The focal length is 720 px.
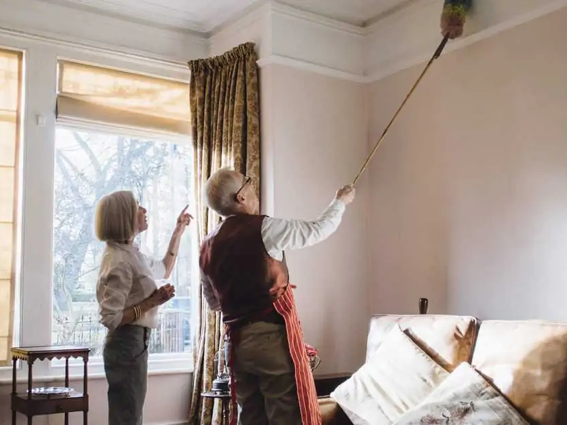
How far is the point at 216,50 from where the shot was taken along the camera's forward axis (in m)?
4.77

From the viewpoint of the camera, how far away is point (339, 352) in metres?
4.47

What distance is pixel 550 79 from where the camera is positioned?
355 centimetres

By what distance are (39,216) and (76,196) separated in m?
0.32

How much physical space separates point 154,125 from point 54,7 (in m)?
0.91

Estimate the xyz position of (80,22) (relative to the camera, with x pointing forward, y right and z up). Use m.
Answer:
(4.36, -1.23, 1.15)

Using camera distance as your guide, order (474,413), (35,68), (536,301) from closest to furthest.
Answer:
(474,413) → (536,301) → (35,68)

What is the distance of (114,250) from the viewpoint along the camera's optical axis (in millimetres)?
2966

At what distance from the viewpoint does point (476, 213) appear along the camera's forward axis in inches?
153

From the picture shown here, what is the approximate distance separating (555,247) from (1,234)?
292 cm

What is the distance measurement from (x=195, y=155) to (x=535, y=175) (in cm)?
208

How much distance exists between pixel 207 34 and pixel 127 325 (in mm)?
2505

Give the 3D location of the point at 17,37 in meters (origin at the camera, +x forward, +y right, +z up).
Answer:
(4.14, -1.52, 1.00)

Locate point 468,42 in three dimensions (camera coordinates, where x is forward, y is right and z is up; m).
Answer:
(3.99, 1.03, 0.95)

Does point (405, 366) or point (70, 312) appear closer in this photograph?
point (405, 366)

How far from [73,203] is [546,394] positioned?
2870mm

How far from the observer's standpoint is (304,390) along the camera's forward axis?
8.78 feet

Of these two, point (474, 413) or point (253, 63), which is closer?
point (474, 413)

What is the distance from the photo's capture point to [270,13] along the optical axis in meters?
4.33

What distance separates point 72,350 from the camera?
367 centimetres

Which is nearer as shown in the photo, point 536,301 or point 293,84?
point 536,301

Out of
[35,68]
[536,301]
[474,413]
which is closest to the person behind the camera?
[474,413]

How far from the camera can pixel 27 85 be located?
4.14 m
